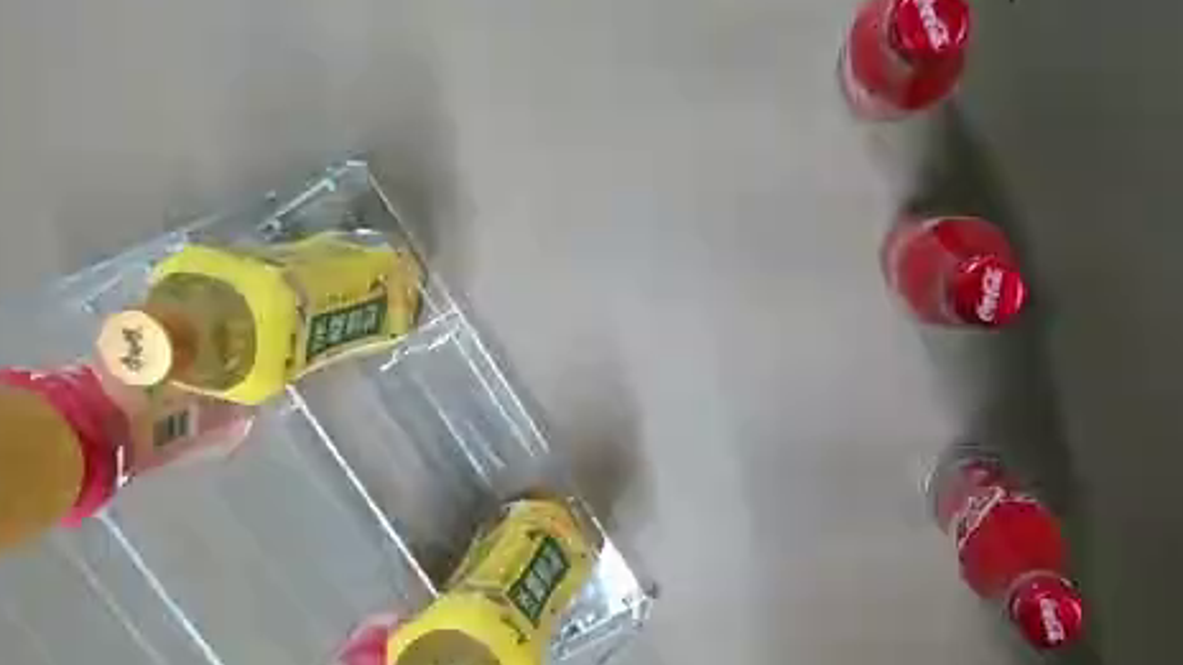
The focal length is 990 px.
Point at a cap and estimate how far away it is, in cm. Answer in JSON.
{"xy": [929, 29], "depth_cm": 37.5}
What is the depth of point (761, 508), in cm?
59.8
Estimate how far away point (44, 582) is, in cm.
63.8
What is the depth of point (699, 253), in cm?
56.0
